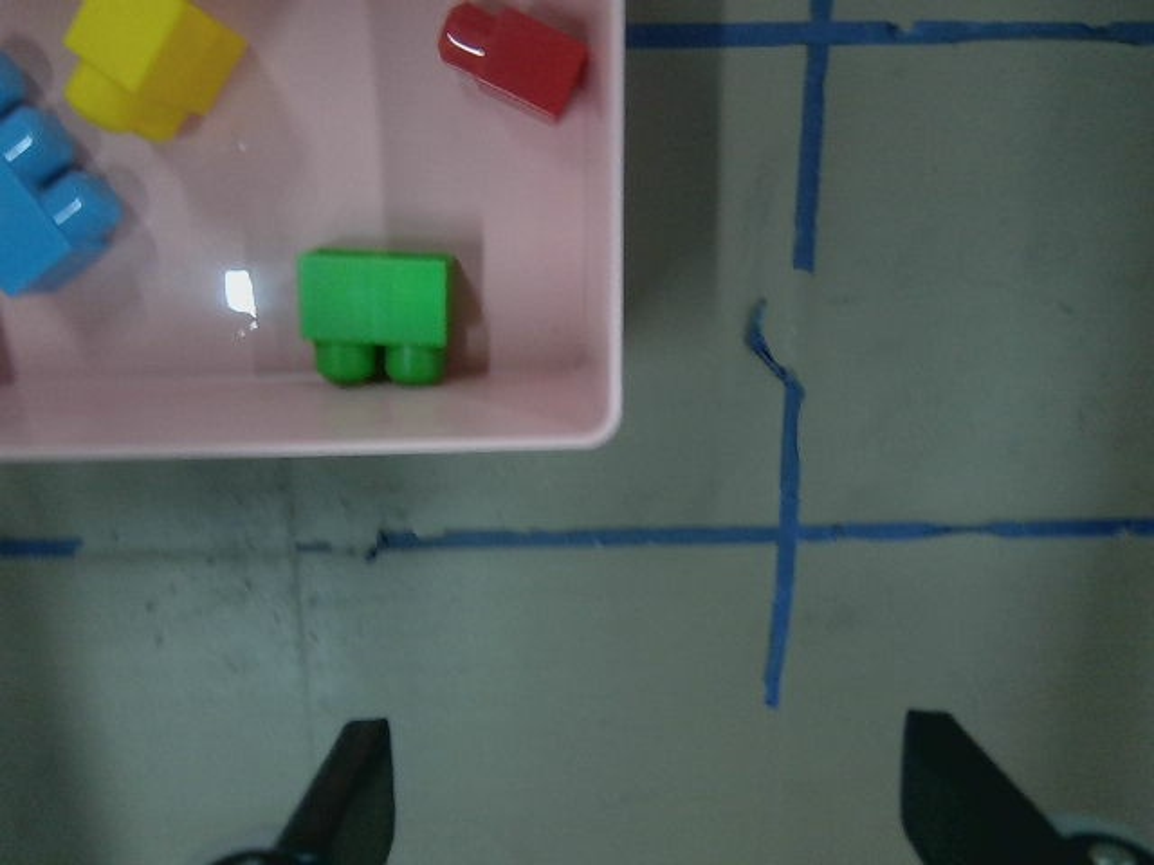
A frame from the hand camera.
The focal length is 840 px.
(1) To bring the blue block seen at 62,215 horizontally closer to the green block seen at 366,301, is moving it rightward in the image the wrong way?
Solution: no
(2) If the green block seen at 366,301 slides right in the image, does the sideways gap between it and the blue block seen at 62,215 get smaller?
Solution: no
